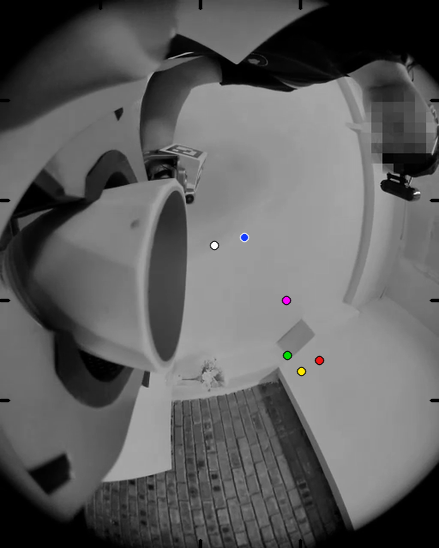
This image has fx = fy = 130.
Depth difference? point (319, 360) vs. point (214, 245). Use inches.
5.3 in
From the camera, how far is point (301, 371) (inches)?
23.1 in
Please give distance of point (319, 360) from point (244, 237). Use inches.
35.0 in
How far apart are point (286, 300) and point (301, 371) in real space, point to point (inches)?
18.2 in
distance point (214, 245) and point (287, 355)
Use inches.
30.1 in
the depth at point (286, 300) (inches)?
25.1 in
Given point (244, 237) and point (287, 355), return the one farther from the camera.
point (287, 355)
